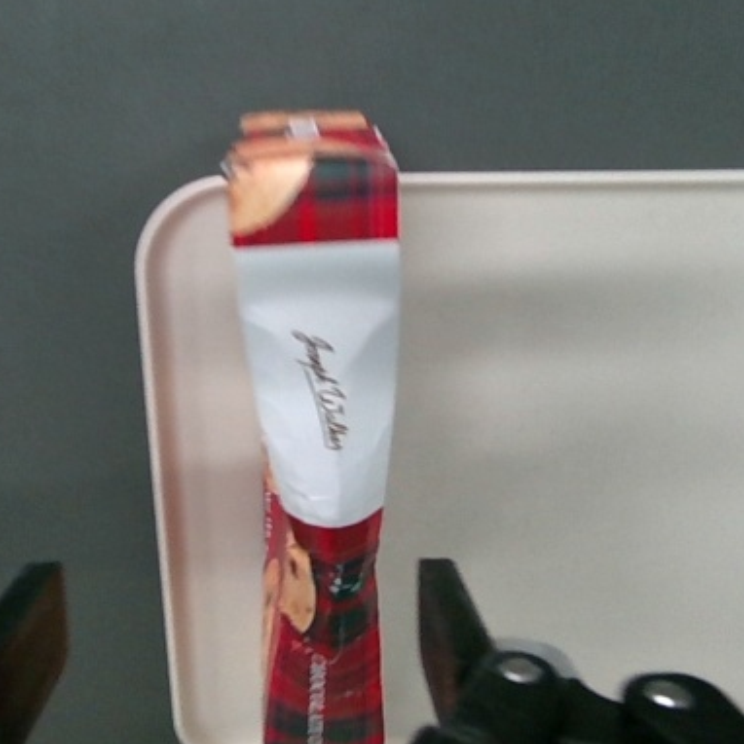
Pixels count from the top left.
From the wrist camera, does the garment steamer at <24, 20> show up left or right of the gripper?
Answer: Can't see any garment steamer
